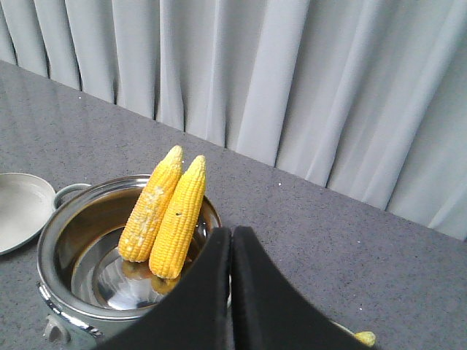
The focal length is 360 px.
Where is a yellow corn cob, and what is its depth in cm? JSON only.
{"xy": [143, 224], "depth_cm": 51.9}
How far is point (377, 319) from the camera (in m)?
0.56
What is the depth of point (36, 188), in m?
0.69
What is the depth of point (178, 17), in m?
0.74
